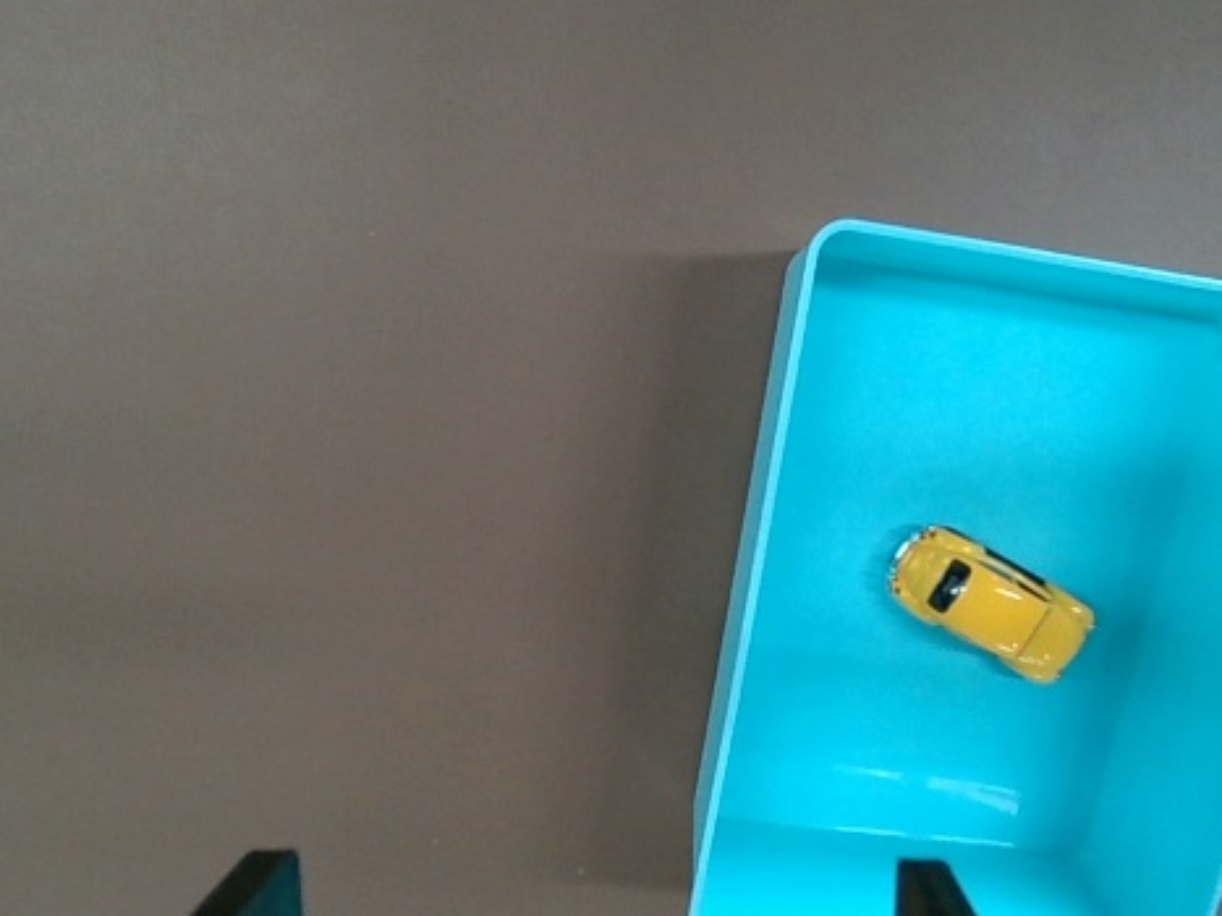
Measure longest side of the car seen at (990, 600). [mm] Around 102 millimetres.
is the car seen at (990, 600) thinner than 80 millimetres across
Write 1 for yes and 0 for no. 1
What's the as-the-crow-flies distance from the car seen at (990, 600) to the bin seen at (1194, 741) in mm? Around 113 millimetres.
